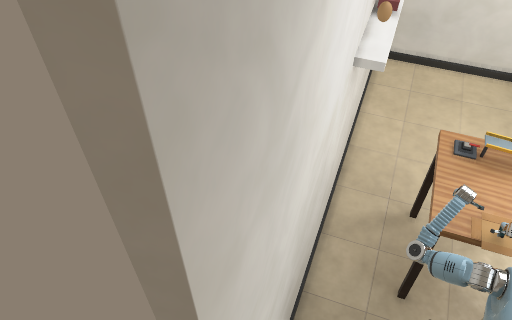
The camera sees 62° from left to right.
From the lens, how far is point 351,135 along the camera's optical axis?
3.822 m

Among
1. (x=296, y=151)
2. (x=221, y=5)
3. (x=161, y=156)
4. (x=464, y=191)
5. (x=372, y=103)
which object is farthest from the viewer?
(x=372, y=103)

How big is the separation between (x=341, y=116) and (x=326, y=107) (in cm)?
83.6

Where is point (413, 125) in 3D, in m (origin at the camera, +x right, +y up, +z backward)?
(1.493, 0.327, -4.004)

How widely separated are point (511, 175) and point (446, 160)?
35.9 cm

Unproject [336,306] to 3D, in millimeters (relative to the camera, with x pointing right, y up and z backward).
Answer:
(532, -969, -2793)

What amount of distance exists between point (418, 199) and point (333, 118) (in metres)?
1.423

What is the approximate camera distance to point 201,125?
521 mm

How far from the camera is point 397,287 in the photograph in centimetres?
288.2

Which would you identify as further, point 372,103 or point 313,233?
point 372,103

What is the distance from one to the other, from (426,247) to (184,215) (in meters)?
1.594

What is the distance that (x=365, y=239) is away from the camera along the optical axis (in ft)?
10.318

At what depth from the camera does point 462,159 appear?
2.534m

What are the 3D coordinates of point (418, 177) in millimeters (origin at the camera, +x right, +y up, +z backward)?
(1369, -147, -3558)

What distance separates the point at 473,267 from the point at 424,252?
0.214 m

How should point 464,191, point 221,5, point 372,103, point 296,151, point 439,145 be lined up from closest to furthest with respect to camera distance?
point 221,5 < point 296,151 < point 464,191 < point 439,145 < point 372,103

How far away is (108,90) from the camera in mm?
383

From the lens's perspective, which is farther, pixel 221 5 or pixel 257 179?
pixel 257 179

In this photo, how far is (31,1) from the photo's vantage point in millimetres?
340

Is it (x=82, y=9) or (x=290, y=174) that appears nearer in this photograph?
(x=82, y=9)

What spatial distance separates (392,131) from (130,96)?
12.590 ft

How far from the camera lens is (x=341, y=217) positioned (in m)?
3.283

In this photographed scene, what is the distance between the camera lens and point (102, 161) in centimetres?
47.3
